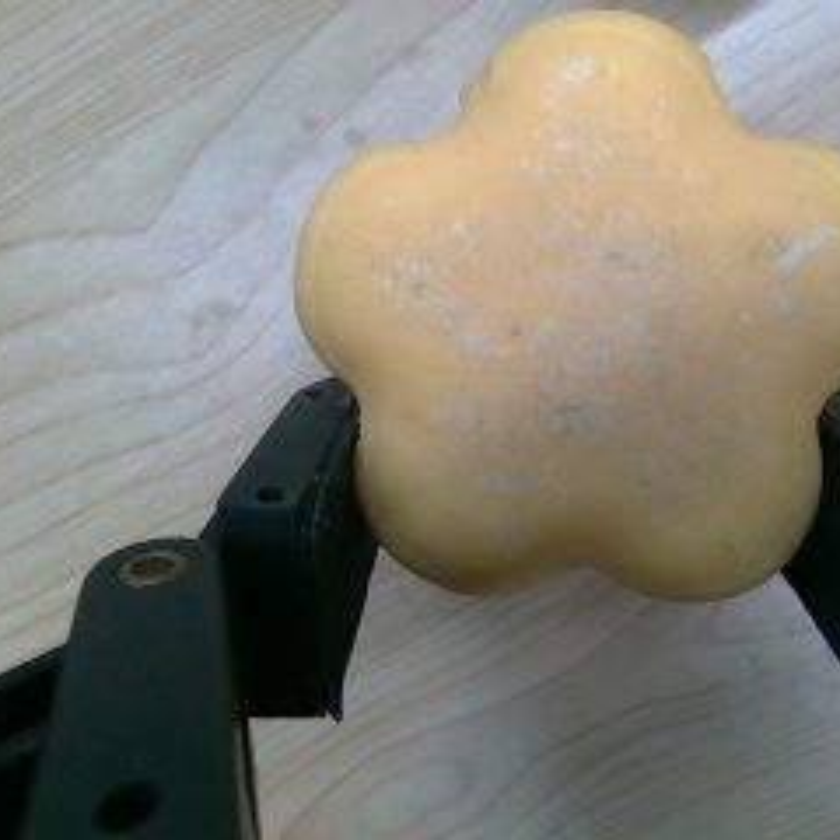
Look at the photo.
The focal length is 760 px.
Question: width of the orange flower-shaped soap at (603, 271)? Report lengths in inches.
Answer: around 2.1 in

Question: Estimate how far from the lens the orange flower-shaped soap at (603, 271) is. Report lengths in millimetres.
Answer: around 71 mm

